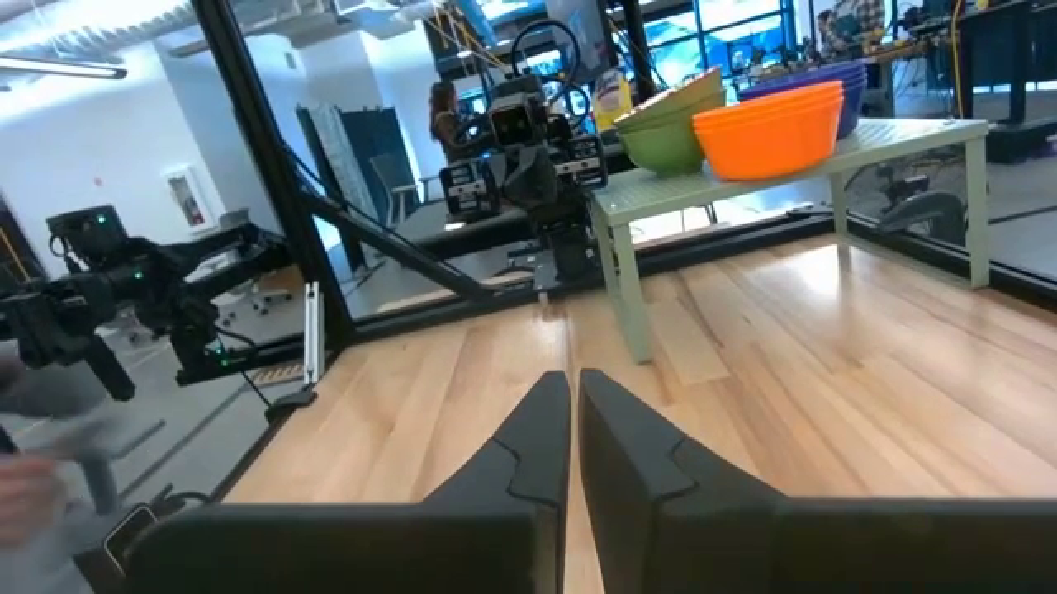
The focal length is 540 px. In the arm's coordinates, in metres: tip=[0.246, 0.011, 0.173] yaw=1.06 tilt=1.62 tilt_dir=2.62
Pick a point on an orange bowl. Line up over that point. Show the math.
Orange bowl: pixel (768, 127)
Spot straight below the gripper: below the image
Error right in the image: about 0.194 m
Error up in the image: about 0.360 m
Image right, in the arm's axes = (cos(yaw), sin(yaw)) = (cos(1.06), sin(1.06)) = (0.489, 0.872)
Image up, in the arm's axes = (-sin(yaw), cos(yaw)) = (-0.872, 0.489)
Move = error right * image right + error up * image up = 0.194 * (0.489, 0.872) + 0.360 * (-0.872, 0.489) = (-0.219, 0.345) m
New position = tip + move = (0.246, 0.011) + (-0.219, 0.345) = (0.027, 0.356) m
Length of the move = sqrt((-0.219)^2 + 0.345^2) = 0.409 m
Lined up already (within 0.02 m)? 0.409 >= 0.02, so no
